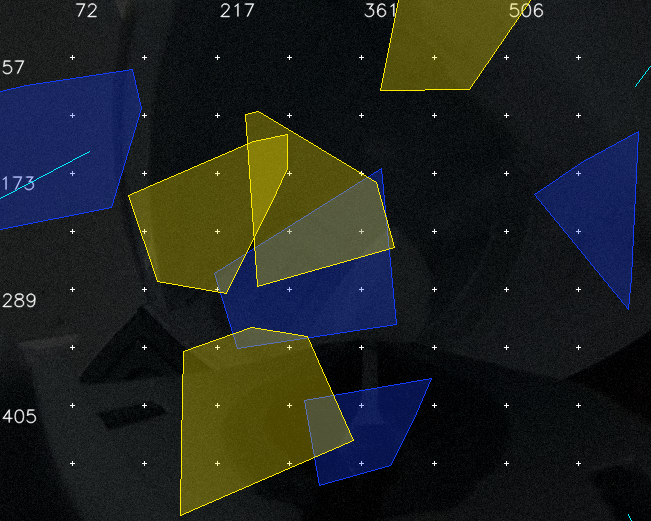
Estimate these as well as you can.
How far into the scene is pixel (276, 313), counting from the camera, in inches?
Somewhere near 11.5 inches.
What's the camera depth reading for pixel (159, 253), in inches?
Roughly 5.5 inches from the viewpoint.
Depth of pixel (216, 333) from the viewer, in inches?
It's roughly 8.8 inches from the lens.
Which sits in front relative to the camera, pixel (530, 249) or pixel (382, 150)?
Pixel (530, 249) is nearer.
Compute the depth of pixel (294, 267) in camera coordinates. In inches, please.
Maybe 13.6 inches.
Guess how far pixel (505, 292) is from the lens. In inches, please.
Pixel (505, 292) sits about 3.5 inches away.
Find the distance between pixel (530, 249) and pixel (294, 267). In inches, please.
About 11.8 inches, straight-line.
